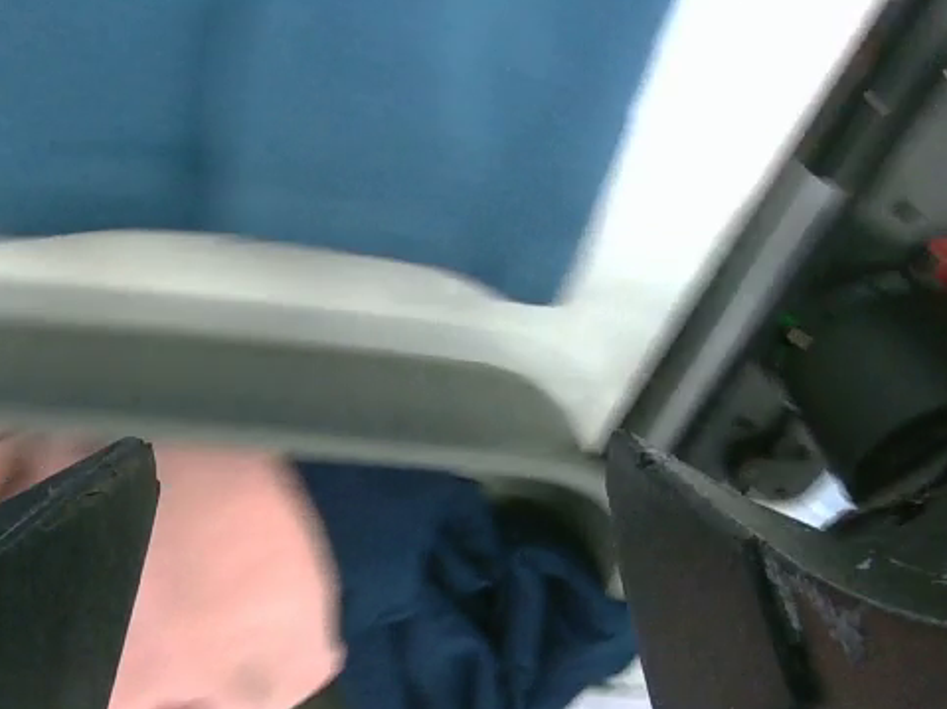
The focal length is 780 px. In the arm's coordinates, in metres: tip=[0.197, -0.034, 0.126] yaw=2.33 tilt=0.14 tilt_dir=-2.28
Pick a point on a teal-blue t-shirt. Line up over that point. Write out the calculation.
Teal-blue t-shirt: at (224, 62)
Where the gripper would land: (385, 169)
Gap right in the image: about -0.045 m
Gap up in the image: about 0.033 m
Image right, in the arm's axes = (cos(yaw), sin(yaw)) = (cos(2.33), sin(2.33)) = (-0.688, 0.725)
Image up, in the arm's axes = (-sin(yaw), cos(yaw)) = (-0.725, -0.688)
Move = gap right * image right + gap up * image up = -0.045 * (-0.688, 0.725) + 0.033 * (-0.725, -0.688) = (0.007, -0.055) m
New position = tip + move = (0.197, -0.034) + (0.007, -0.055) = (0.204, -0.089) m
Length of the move = sqrt(0.007^2 + (-0.055)^2) = 0.055 m
Lined up already (within 0.02 m)? 0.055 >= 0.02, so no
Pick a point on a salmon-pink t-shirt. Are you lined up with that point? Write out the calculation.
Salmon-pink t-shirt: at (216, 615)
Where the gripper would land: (385, 169)
Gap right in the image: about -0.058 m
Gap up in the image: about -0.128 m
Image right, in the arm's axes = (cos(yaw), sin(yaw)) = (cos(2.33), sin(2.33)) = (-0.688, 0.725)
Image up, in the arm's axes = (-sin(yaw), cos(yaw)) = (-0.725, -0.688)
Move = gap right * image right + gap up * image up = -0.058 * (-0.688, 0.725) + (-0.128) * (-0.725, -0.688) = (0.133, 0.046) m
New position = tip + move = (0.197, -0.034) + (0.133, 0.046) = (0.330, 0.012) m
Length of the move = sqrt(0.133^2 + 0.046^2) = 0.141 m
Lined up (within 0.02 m)? 0.141 >= 0.02, so no
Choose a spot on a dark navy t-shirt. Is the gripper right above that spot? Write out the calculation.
Dark navy t-shirt: at (461, 634)
Where the gripper would land: (385, 169)
Gap right in the image: about 0.033 m
Gap up in the image: about -0.206 m
Image right, in the arm's axes = (cos(yaw), sin(yaw)) = (cos(2.33), sin(2.33)) = (-0.688, 0.725)
Image up, in the arm's axes = (-sin(yaw), cos(yaw)) = (-0.725, -0.688)
Move = gap right * image right + gap up * image up = 0.033 * (-0.688, 0.725) + (-0.206) * (-0.725, -0.688) = (0.127, 0.166) m
New position = tip + move = (0.197, -0.034) + (0.127, 0.166) = (0.324, 0.132) m
Length of the move = sqrt(0.127^2 + 0.166^2) = 0.209 m
Lined up (within 0.02 m)? 0.209 >= 0.02, so no
